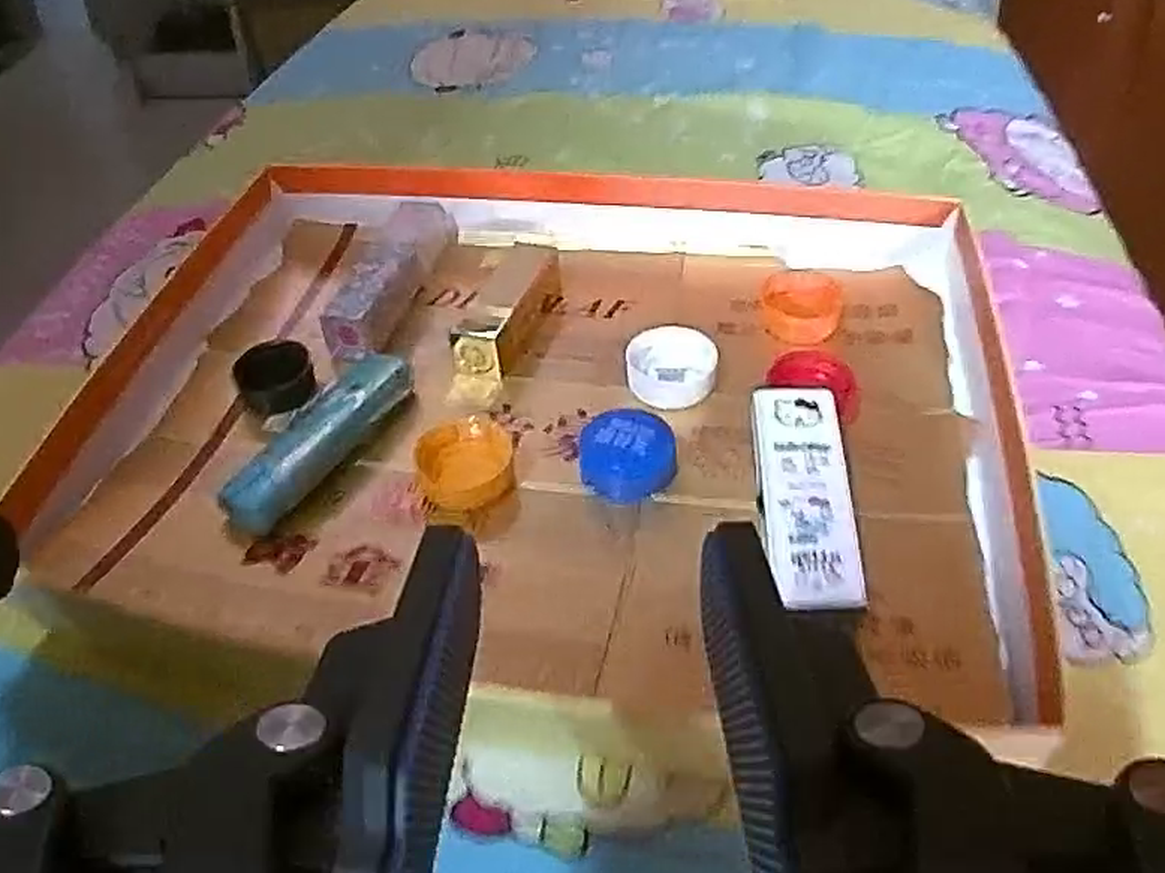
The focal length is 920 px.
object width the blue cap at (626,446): 2.9 centimetres
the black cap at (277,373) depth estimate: 31.1 centimetres
